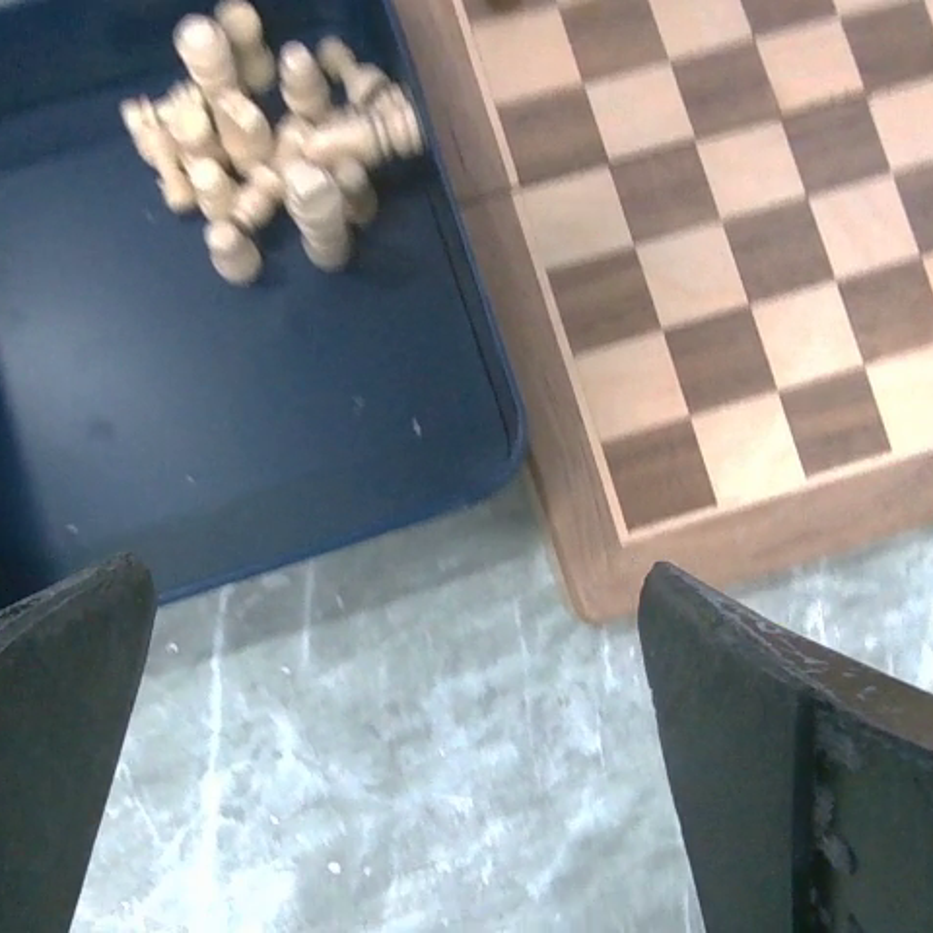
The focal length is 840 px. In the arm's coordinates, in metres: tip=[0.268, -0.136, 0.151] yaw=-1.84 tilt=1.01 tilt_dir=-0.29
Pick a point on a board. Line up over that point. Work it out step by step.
Board: pixel (862, 222)
Going straight down, the gripper lands at: (397, 572)
Error right in the picture ≈ 0.153 m
Error up in the picture ≈ 0.117 m
Picture right, in the arm's axes = (cos(yaw), sin(yaw)) = (cos(-1.84), sin(-1.84)) = (-0.266, -0.964)
Picture up, in the arm's axes = (-sin(yaw), cos(yaw)) = (0.964, -0.266)
Move = error right · picture right + error up · picture up = 0.153 · (-0.266, -0.964) + 0.117 · (0.964, -0.266) = (0.072, -0.179) m
Goal = tip + move = (0.268, -0.136) + (0.072, -0.179) = (0.340, -0.315) m
Length of the move = √(0.072² + (-0.179)²) = 0.193 m
Lined up to begin with (within 0.02 m)? 0.193 ≥ 0.02, so no
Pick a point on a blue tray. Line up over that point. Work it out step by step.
Blue tray: pixel (111, 403)
Going straight down, the gripper lands at: (397, 572)
Error right in the picture ≈ -0.101 m
Error up in the picture ≈ 0.057 m
Picture right, in the arm's axes = (cos(yaw), sin(yaw)) = (cos(-1.84), sin(-1.84)) = (-0.266, -0.964)
Picture up, in the arm's axes = (-sin(yaw), cos(yaw)) = (0.964, -0.266)
Move = error right · picture right + error up · picture up = -0.101 · (-0.266, -0.964) + 0.057 · (0.964, -0.266) = (0.082, 0.082) m
Goal = tip + move = (0.268, -0.136) + (0.082, 0.082) = (0.350, -0.054) m
Length of the move = √(0.082² + 0.082²) = 0.116 m
Lined up to begin with (within 0.02 m)? 0.116 ≥ 0.02, so no
